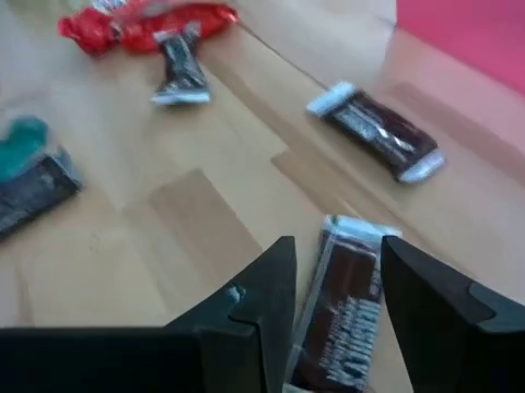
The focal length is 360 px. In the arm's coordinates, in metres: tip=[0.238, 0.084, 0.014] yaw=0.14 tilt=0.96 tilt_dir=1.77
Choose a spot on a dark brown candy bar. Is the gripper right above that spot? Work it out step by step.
Dark brown candy bar: pixel (338, 328)
Spot straight below the gripper: (346, 287)
Offset right in the picture ~ -0.004 m
Offset up in the picture ~ -0.016 m
Picture right, in the arm's axes = (cos(yaw), sin(yaw)) = (cos(0.14), sin(0.14)) = (0.990, 0.140)
Picture up, in the arm's axes = (-sin(yaw), cos(yaw)) = (-0.140, 0.990)
Move = offset right * picture right + offset up * picture up = -0.004 * (0.990, 0.140) + (-0.016) * (-0.140, 0.990) = (-0.002, -0.016) m
New position = tip + move = (0.238, 0.084) + (-0.002, -0.016) = (0.236, 0.068) m
Length of the move = sqrt((-0.002)**2 + (-0.016)**2) = 0.016 m
Lined up (within 0.02 m)? 0.016 < 0.02, so yes
